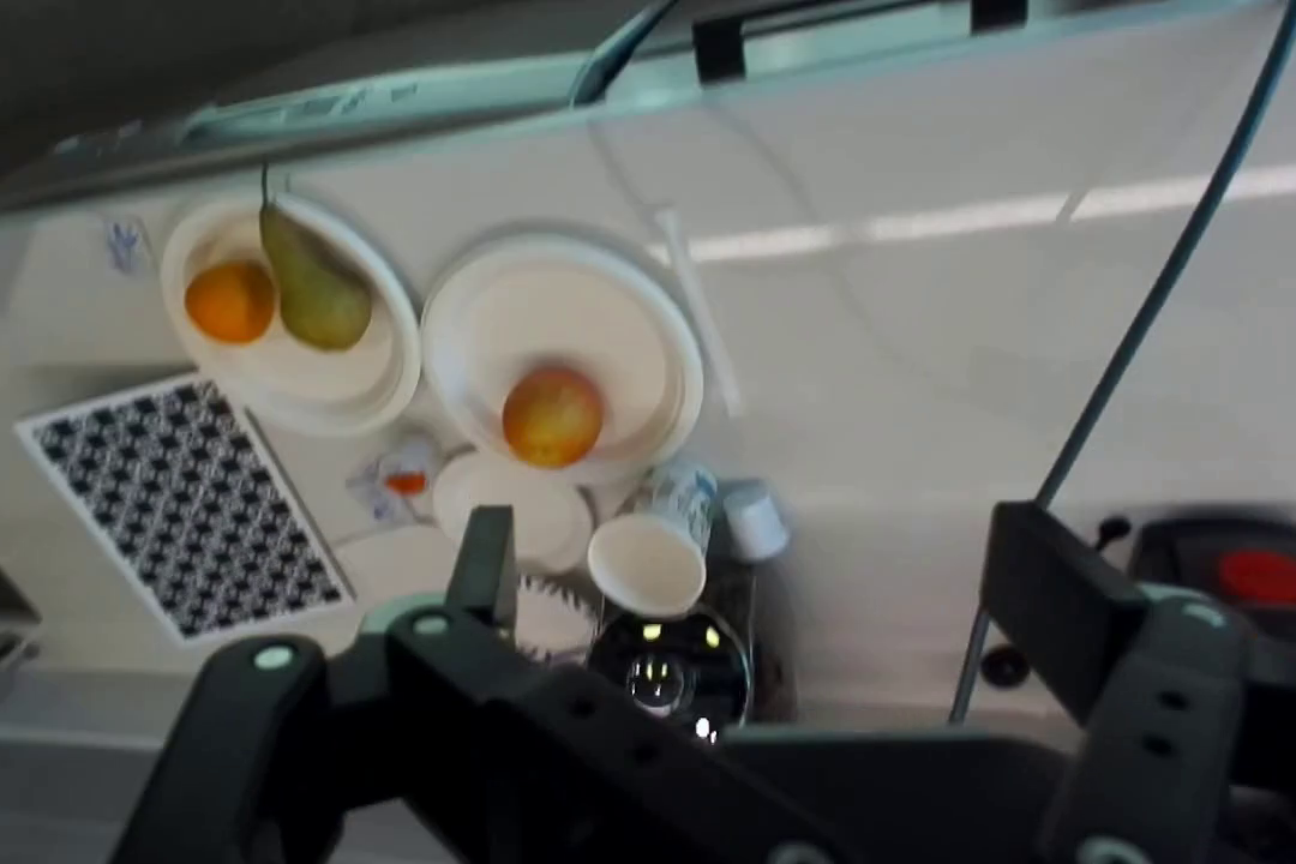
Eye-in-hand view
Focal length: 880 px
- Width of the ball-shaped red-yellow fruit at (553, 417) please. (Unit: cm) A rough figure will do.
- Roughly 8 centimeters.
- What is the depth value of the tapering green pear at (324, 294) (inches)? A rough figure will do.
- It's 27 inches away.
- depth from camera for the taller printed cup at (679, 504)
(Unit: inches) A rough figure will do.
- Looks like 26 inches.
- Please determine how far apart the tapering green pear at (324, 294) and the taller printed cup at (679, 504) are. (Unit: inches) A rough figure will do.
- ~12 inches
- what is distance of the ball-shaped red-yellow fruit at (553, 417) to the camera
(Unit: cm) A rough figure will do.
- Depth: 66 centimeters.
